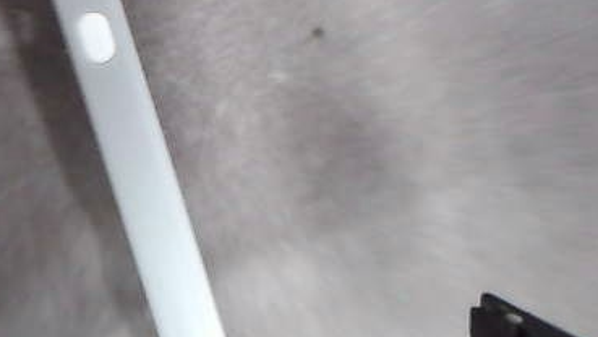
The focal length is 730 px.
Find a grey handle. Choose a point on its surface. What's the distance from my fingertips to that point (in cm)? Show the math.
Where the fingertips would meet: at (227, 323), depth ≈ 13.3 cm
Grey handle: at (135, 190), depth ≈ 22.0 cm
Forward = object depth − fingertip depth = 22.0 − 13.3 = 8.7 cm
Right of the fingertips ≈ -2.8 cm
Down from the fingertips ≈ -2.2 cm
Total distance = √(forward² + right² + down²) = √(8.7² + (-2.8)² + (-2.2)²) = 9.4 cm
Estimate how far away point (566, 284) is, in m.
0.24
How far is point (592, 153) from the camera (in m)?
0.25
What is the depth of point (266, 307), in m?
0.23
